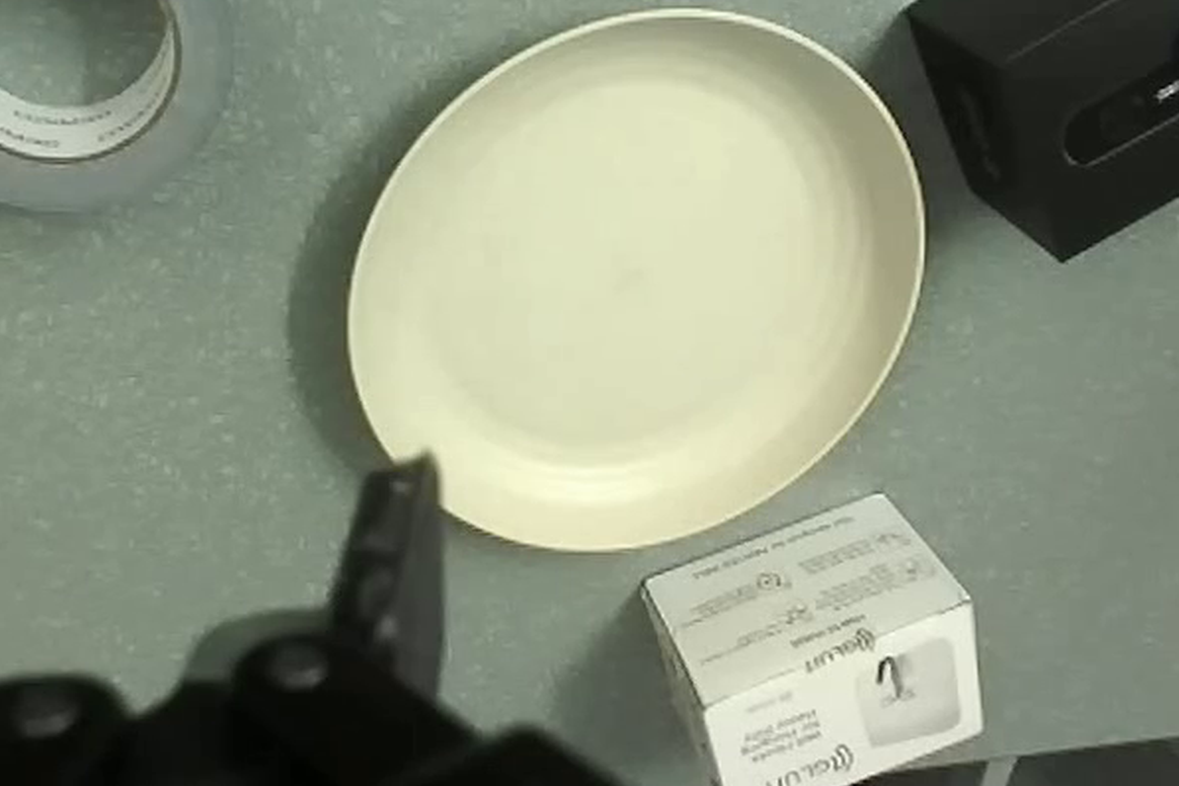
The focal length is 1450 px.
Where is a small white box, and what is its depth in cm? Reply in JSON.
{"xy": [820, 658], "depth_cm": 65.1}
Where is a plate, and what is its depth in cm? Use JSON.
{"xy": [630, 269], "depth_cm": 62.5}
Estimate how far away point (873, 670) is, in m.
0.662
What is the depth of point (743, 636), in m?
0.670
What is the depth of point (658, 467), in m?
0.676
